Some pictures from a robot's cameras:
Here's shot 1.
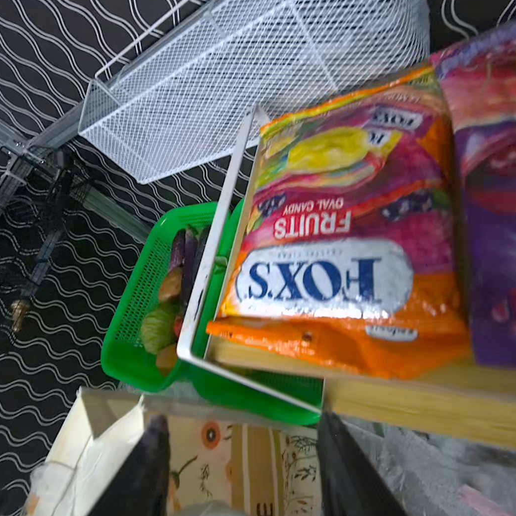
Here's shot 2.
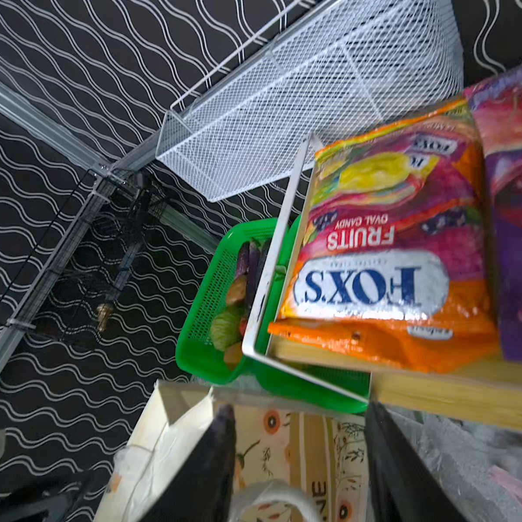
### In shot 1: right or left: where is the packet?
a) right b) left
a

